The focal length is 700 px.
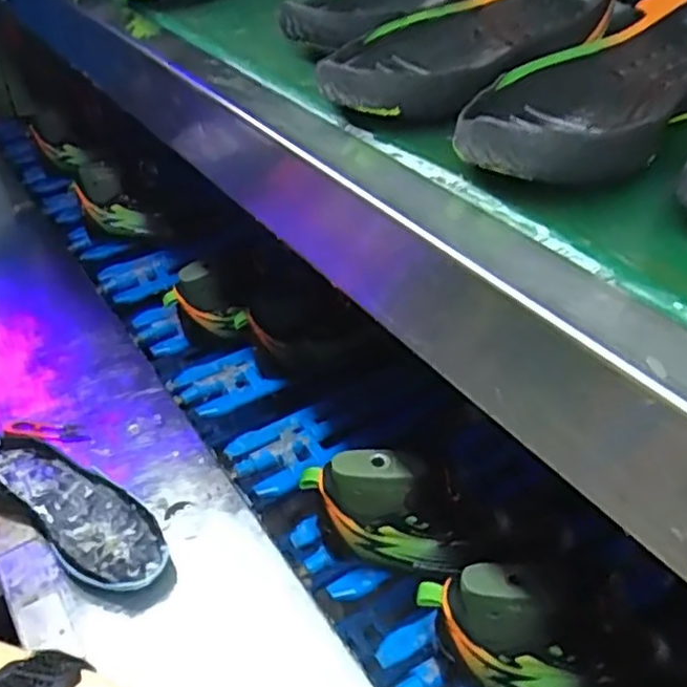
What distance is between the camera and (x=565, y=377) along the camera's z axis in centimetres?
32.7

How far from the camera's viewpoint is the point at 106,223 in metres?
1.101

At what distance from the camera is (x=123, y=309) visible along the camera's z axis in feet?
3.430

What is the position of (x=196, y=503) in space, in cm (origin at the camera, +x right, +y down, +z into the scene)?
(-15.1, 16.5, 70.4)

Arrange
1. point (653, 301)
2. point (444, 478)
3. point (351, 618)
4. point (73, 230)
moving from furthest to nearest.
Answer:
point (73, 230), point (351, 618), point (444, 478), point (653, 301)

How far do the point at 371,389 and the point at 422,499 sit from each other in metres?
0.211

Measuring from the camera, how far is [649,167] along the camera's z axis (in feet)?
1.286

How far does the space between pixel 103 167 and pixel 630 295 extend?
934 millimetres

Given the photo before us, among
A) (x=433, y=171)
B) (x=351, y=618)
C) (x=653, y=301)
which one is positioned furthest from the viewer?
(x=351, y=618)

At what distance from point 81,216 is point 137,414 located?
1.793 ft

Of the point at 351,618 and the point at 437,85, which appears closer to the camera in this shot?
the point at 437,85

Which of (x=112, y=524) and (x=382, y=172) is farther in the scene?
(x=112, y=524)

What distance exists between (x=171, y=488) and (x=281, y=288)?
28.9 cm

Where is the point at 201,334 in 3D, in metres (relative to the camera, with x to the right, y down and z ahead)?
(-0.193, -0.013, 0.941)

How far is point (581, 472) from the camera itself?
0.336 meters

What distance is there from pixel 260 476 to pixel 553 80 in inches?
19.99

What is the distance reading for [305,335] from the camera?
856 mm

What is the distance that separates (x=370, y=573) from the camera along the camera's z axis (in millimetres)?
682

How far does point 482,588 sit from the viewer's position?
0.537 metres

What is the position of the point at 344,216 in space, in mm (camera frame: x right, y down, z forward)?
(0, -73, 412)

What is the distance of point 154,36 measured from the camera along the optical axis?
2.160 feet

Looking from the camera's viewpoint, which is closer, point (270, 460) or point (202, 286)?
point (270, 460)

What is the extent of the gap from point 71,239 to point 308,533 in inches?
28.79
